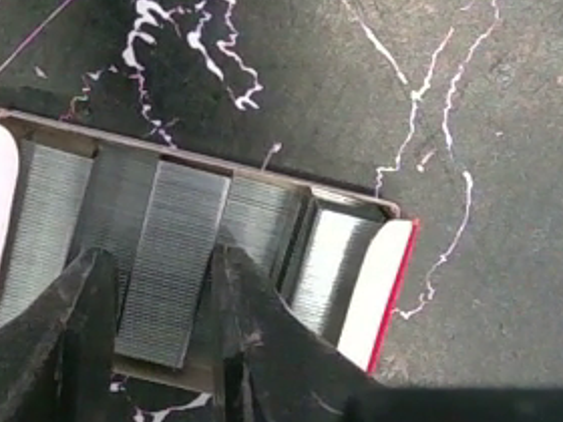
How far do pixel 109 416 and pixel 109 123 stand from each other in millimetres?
55

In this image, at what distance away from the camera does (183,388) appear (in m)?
0.160

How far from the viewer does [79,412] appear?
11.5 cm

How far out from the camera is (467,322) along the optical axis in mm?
159

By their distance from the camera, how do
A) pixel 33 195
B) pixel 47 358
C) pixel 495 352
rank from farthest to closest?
pixel 495 352 → pixel 33 195 → pixel 47 358

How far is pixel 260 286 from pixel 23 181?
0.046m

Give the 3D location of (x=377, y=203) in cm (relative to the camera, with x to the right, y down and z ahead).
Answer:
(1.6, -0.1, 15.0)

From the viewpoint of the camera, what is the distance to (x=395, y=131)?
14.9cm

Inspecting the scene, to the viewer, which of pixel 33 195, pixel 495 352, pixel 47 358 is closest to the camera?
pixel 47 358

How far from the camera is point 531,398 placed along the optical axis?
3.6 cm

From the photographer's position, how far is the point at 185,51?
0.470 ft

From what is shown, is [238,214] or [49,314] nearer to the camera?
[49,314]

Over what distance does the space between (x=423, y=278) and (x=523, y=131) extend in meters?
0.030

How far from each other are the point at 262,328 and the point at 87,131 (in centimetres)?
5.7

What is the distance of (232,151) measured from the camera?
0.487 feet

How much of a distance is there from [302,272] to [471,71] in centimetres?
4.4

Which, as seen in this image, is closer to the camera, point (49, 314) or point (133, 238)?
point (49, 314)

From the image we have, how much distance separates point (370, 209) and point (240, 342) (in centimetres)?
5.5

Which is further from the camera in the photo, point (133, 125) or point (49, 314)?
point (133, 125)

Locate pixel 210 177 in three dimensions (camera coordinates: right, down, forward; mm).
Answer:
(-12, -6, 143)

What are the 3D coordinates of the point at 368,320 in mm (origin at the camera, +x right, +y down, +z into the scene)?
(14, 18, 148)

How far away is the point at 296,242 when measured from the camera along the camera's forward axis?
146mm

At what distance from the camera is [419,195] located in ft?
0.500
